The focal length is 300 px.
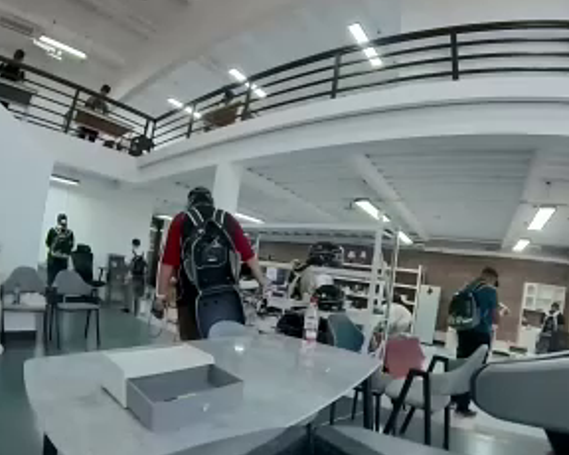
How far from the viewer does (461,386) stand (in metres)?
1.267

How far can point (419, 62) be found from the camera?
2.815m

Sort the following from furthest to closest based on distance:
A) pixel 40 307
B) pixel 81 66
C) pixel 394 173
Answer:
1. pixel 81 66
2. pixel 394 173
3. pixel 40 307

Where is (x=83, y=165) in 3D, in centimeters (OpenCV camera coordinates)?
(-322.7, -109.6, 444.5)

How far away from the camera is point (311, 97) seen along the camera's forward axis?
3469 millimetres

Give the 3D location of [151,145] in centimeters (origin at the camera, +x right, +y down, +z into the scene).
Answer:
(-253.3, -161.3, 554.8)

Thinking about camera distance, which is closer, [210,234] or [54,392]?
[54,392]

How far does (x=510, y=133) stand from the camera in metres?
2.002

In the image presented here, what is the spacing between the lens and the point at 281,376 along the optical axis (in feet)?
2.755

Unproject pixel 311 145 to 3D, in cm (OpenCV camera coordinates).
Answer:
(26.4, -84.0, 304.5)

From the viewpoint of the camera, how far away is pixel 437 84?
2.355 meters

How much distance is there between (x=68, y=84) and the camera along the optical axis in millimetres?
4164

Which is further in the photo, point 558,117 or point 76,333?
point 76,333

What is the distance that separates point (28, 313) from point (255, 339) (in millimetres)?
3016

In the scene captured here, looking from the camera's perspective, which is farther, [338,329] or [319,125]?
[319,125]

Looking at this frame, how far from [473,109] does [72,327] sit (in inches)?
196.02

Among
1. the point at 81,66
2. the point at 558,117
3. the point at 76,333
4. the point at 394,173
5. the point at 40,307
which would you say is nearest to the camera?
the point at 558,117

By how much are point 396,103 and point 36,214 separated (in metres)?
3.784

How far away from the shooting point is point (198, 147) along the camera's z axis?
4.031m

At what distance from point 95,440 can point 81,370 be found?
1.172ft

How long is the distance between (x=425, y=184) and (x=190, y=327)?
12.265 feet

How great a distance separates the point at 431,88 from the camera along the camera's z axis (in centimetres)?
237.0

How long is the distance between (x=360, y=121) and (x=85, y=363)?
279.0 centimetres
